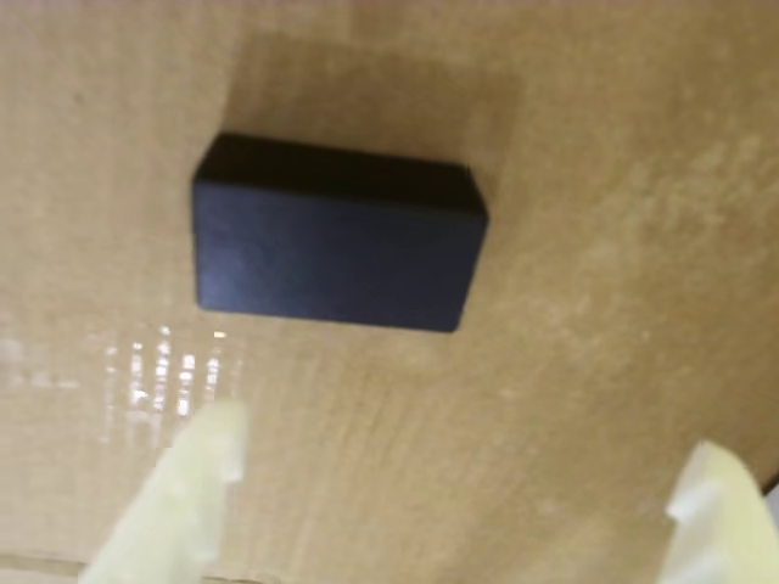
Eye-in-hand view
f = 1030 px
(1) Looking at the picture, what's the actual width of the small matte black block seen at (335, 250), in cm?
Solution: 2.2 centimetres
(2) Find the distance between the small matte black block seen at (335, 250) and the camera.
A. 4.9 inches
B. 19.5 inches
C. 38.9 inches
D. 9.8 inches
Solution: A
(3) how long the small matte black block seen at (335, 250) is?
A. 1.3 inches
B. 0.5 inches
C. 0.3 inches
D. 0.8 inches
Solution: A
